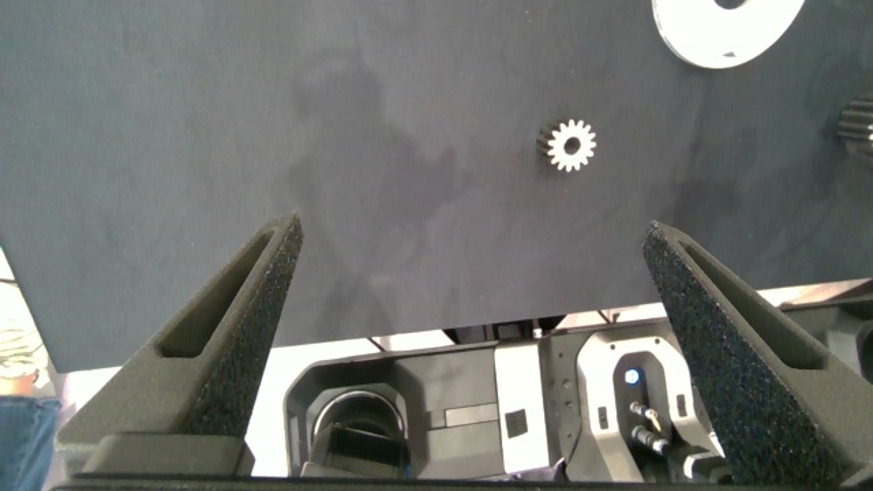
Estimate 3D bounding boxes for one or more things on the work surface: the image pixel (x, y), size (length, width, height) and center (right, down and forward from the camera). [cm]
- small metal gear: [569, 146]; [3.9, 3.9, 2.4]; [10.7, -8.6, 36.9] cm

